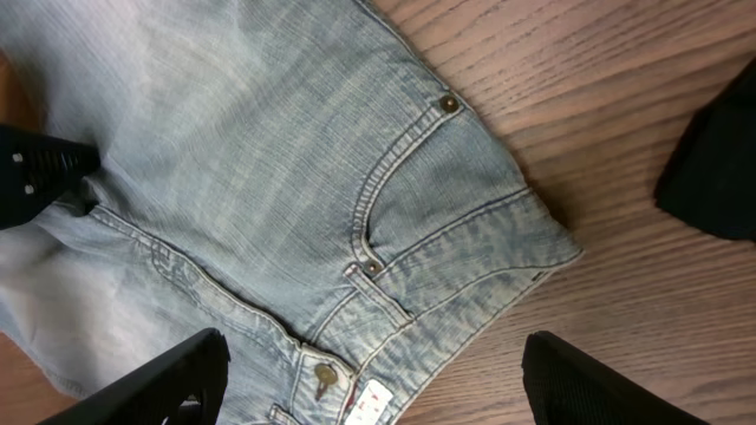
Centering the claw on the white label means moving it 0.0 cm to the right and 15.0 cm down.
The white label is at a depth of 25.9 cm.
